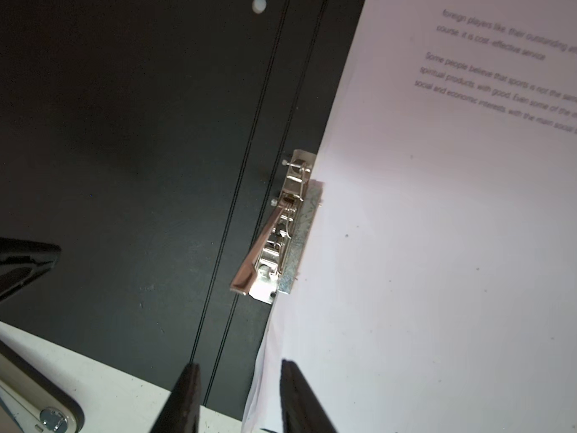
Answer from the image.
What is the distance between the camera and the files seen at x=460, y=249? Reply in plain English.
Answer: The files seen at x=460, y=249 appears at a camera distance of 0.195m.
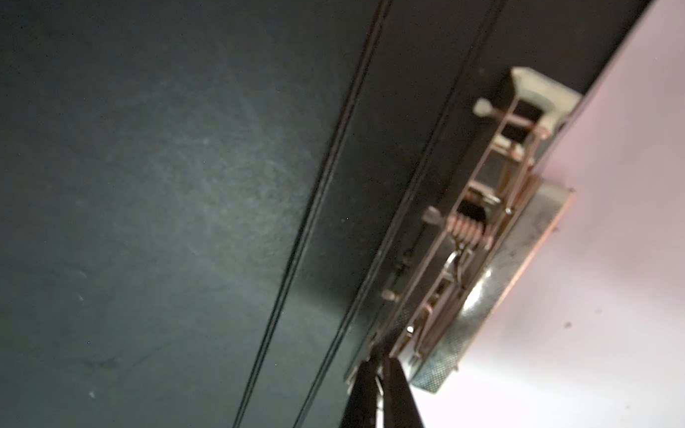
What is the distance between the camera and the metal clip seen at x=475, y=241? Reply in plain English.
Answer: The metal clip seen at x=475, y=241 appears at a camera distance of 0.079m.
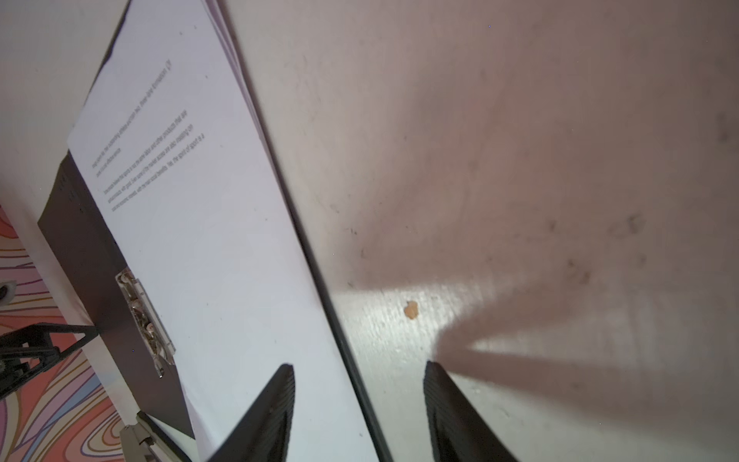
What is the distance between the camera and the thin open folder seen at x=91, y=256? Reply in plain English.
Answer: The thin open folder seen at x=91, y=256 appears at a camera distance of 0.288m.
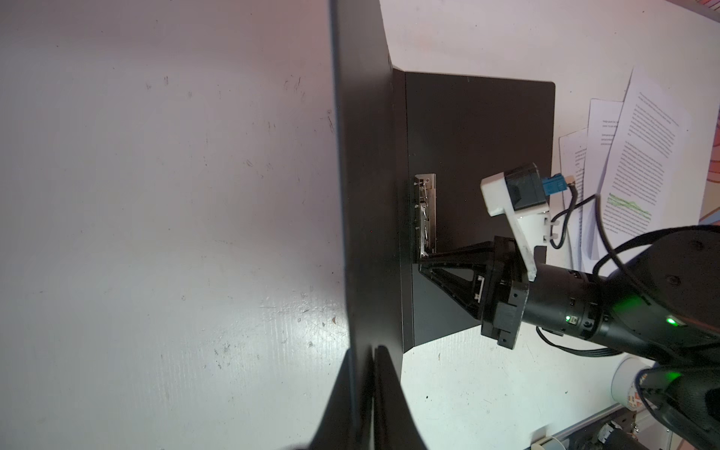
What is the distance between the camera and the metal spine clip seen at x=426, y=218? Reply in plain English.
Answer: The metal spine clip seen at x=426, y=218 appears at a camera distance of 0.298m.
